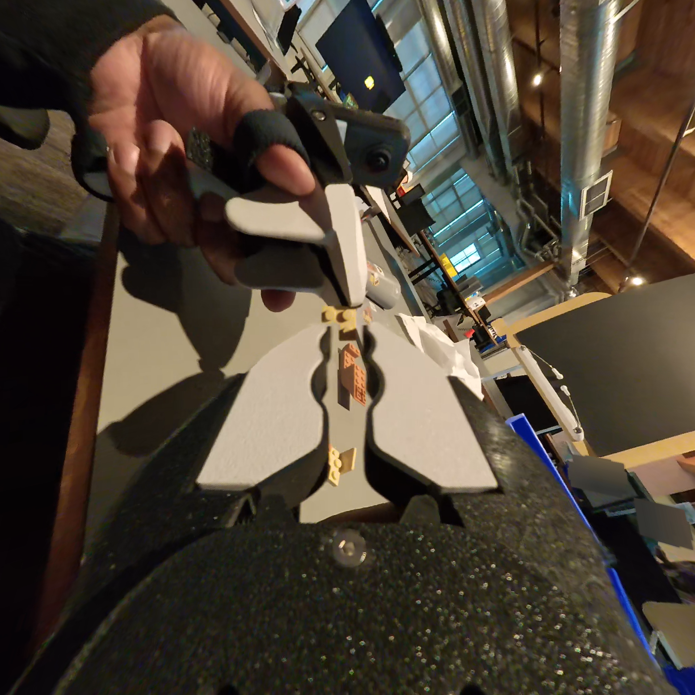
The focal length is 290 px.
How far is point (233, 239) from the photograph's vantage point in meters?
0.160

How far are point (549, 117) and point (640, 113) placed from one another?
1752 millimetres

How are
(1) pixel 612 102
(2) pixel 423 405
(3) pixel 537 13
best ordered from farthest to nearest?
(3) pixel 537 13 > (1) pixel 612 102 > (2) pixel 423 405

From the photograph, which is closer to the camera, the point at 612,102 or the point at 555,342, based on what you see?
the point at 555,342

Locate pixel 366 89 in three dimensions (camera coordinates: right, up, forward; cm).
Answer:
(33.2, 442.6, 499.7)

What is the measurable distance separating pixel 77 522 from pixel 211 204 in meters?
0.143

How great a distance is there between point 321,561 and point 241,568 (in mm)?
13

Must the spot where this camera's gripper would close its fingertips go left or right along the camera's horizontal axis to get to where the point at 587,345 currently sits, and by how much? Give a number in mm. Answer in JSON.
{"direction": "right", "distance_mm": 506}

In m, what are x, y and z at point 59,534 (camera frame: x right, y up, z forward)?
(-0.093, -0.061, 0.095)

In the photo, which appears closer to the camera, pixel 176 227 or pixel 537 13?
pixel 176 227

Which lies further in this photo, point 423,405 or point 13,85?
point 13,85

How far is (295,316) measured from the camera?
0.885 feet

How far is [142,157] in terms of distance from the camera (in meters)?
0.139

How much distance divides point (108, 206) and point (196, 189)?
0.260 feet

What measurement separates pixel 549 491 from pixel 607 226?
22.047ft

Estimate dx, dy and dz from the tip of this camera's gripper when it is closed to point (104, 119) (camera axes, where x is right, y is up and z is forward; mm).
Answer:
(-121, 104, 1)

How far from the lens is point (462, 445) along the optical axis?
0.073m

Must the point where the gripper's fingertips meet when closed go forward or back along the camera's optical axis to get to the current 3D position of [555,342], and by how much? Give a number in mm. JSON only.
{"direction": "forward", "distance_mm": 497}

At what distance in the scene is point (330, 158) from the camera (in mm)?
137

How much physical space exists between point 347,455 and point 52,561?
0.130m

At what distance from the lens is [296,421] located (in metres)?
0.078

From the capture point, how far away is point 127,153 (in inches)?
5.42

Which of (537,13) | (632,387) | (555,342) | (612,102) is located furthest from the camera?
(537,13)

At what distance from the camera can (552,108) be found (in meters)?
4.274

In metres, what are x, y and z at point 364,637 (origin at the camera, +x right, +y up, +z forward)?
(0.002, -0.040, 0.041)

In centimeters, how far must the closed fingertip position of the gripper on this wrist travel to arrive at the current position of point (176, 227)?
10.5

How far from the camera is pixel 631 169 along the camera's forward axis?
13.003ft
